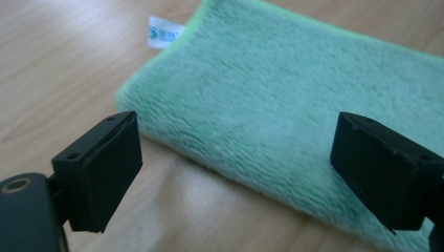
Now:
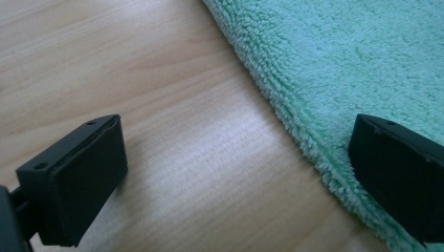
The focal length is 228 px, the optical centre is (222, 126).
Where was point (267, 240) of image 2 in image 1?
out of view
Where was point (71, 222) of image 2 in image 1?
on the gripper
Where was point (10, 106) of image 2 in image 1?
out of view
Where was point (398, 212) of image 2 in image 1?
on the gripper
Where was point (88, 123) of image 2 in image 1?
on the gripper
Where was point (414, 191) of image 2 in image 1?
on the gripper
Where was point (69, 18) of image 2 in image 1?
out of view
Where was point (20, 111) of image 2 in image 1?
out of view
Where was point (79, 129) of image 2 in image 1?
on the gripper
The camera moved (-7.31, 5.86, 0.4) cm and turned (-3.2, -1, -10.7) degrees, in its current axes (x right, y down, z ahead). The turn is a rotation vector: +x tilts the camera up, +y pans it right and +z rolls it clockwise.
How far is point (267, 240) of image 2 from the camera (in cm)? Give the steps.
Match in image 1: out of view, so can't triangulate
Estimated depth ≈ 8.6 cm
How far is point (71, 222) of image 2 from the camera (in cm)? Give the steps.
Match in image 1: it moves with the camera, so can't triangulate
Estimated depth ≈ 5.9 cm
